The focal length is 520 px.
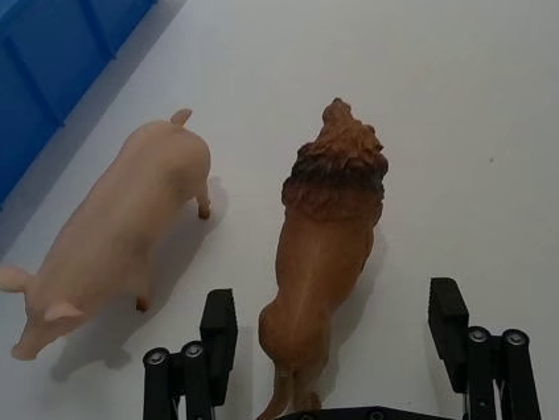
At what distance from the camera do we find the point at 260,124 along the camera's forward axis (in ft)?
0.815

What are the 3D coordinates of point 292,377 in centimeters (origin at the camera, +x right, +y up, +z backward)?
(0.4, -5.2, -16.8)

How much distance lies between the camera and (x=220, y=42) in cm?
27.5

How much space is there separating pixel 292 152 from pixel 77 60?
0.355ft

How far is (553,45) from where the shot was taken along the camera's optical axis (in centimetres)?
27.5

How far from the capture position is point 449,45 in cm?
27.5

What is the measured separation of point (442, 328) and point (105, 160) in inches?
6.36

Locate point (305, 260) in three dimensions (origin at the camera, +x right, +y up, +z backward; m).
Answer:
(0.008, -0.015, -0.162)

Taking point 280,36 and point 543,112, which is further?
point 280,36

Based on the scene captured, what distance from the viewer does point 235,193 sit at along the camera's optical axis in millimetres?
229

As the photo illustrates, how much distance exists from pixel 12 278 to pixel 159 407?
6.2 cm

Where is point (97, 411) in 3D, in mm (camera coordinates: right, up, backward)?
(-62, -68, -187)

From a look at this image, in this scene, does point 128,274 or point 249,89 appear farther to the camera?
point 249,89

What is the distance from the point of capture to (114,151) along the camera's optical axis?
0.241 metres

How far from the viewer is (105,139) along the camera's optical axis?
0.799ft

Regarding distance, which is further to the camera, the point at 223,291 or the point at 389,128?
the point at 389,128

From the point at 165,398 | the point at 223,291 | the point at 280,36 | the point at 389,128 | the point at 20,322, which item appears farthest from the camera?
the point at 280,36

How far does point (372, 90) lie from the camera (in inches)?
10.20

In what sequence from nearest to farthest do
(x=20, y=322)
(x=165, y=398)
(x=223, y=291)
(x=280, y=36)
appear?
(x=165, y=398), (x=223, y=291), (x=20, y=322), (x=280, y=36)

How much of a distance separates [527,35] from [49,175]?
0.260 m

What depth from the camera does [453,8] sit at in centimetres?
29.0

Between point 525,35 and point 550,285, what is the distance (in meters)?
0.152

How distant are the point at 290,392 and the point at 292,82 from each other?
0.502ft
